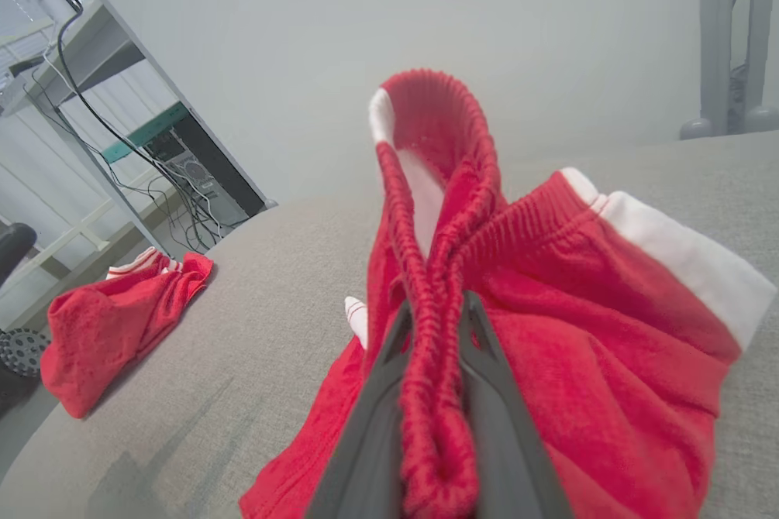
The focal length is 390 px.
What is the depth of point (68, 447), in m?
0.32
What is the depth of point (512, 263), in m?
0.12
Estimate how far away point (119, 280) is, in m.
0.39
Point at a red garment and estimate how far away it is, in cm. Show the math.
Position in the image: (115, 316)
Endpoints: (88, 284), (152, 349)
Span in pixels = √((152 − 88)² + (349 − 284)²) = 91 px
Real span ≈ 8.3 cm
Distance = focal length × real span ÷ span in pixels = 390 × 8.3 ÷ 91 = 35.6 cm
